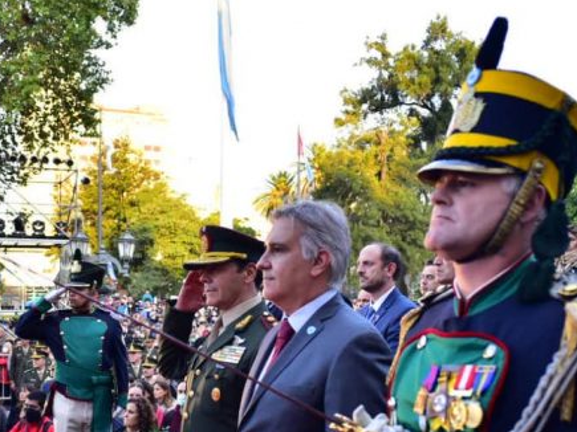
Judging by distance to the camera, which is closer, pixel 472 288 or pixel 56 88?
pixel 472 288

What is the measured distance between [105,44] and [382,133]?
1606 cm

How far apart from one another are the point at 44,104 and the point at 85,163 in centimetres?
2733

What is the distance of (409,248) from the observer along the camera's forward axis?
3437cm

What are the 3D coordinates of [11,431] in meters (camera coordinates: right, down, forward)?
(-2.62, 2.03, 7.43)

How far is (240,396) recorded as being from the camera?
128 inches

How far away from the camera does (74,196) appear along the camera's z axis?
67.3 ft

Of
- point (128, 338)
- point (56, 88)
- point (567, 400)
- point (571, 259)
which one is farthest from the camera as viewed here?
point (56, 88)

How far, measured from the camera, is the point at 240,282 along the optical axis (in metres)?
3.59

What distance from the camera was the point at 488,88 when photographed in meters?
1.81

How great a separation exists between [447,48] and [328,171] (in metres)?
8.26

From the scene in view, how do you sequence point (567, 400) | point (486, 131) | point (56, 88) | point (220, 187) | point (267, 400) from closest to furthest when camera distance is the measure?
point (567, 400) → point (486, 131) → point (267, 400) → point (220, 187) → point (56, 88)

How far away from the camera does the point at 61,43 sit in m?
21.8

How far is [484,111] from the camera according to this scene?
5.87ft

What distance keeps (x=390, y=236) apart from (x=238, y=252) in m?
30.7

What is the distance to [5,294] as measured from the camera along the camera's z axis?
5567 centimetres

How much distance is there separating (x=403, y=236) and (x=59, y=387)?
1142 inches

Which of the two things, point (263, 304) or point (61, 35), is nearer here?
point (263, 304)

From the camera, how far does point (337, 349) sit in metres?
2.56

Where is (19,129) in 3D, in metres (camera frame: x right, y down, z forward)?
(-7.57, -2.43, 22.91)

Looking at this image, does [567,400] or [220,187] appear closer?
[567,400]

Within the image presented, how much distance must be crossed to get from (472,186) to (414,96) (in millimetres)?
36567

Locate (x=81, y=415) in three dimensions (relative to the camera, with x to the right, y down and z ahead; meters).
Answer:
(-1.60, 1.54, 6.13)
